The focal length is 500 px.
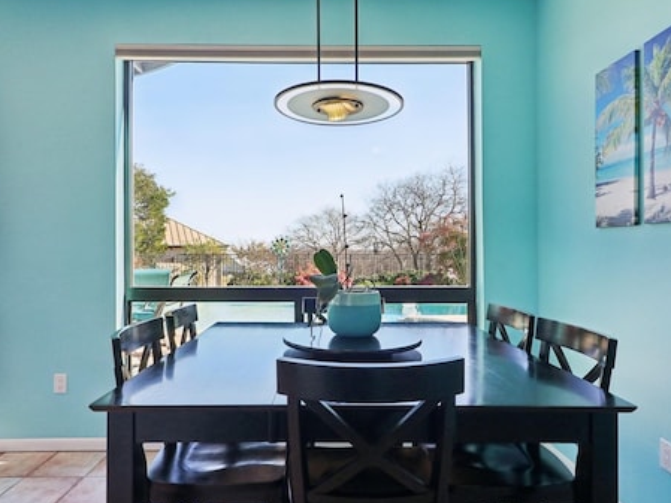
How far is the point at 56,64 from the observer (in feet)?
9.66

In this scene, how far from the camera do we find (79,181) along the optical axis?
116 inches

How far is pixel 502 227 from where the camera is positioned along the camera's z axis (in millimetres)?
2982

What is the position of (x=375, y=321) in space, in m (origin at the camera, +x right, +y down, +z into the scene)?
(0.15, 0.27, 1.89)

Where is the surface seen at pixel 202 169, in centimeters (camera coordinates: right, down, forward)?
(-85, -52, 316)

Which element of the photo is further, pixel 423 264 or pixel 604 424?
pixel 423 264

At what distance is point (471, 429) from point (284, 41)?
98.7 inches

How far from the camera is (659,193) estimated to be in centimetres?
188

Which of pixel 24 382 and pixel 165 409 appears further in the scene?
pixel 24 382

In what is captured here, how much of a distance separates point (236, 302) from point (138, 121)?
4.32 feet

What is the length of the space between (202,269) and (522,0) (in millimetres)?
2537

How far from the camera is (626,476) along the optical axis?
2.14 meters

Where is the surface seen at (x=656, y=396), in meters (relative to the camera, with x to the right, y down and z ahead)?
(1.25, 0.56, 1.93)

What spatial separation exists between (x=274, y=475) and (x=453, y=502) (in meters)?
0.50

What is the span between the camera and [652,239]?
1.94 metres

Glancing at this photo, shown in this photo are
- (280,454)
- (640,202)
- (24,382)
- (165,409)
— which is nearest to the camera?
(165,409)

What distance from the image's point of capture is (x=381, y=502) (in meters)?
1.18

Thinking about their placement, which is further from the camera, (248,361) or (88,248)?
(88,248)

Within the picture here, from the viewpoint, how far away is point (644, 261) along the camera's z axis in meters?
1.99

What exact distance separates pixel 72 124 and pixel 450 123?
2.30 meters

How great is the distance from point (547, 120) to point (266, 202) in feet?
5.69

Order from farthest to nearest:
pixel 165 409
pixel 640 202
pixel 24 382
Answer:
pixel 24 382, pixel 640 202, pixel 165 409

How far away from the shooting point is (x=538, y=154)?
2.95 metres
